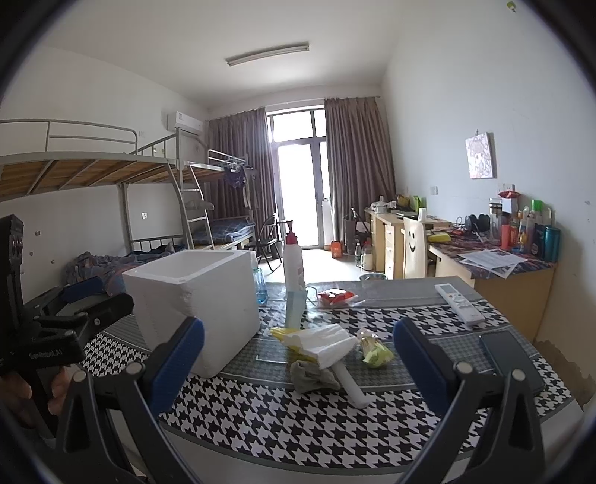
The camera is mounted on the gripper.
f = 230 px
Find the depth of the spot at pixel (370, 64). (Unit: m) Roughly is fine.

around 2.55 m

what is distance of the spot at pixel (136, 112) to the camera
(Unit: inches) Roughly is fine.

around 82 in

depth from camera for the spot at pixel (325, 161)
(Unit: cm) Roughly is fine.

around 384 cm

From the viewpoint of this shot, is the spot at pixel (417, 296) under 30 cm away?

no

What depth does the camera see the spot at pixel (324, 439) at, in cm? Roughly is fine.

around 19 cm

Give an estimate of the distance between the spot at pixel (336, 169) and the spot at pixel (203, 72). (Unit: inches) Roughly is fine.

around 109 in

